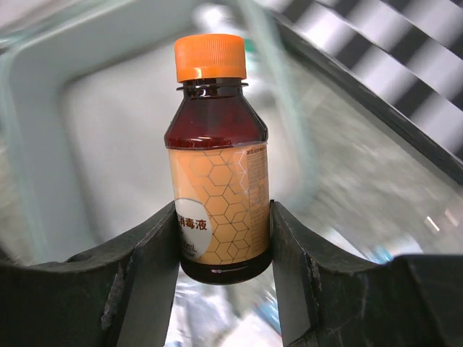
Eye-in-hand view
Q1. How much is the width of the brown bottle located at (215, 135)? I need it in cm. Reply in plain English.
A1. Measured across, the brown bottle located at (215, 135) comes to 3.9 cm.

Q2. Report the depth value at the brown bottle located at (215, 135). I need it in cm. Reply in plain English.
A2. The depth of the brown bottle located at (215, 135) is 10.6 cm.

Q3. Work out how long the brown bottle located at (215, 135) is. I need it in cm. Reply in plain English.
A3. Based on the photo, the length of the brown bottle located at (215, 135) is estimated at 9.8 cm.

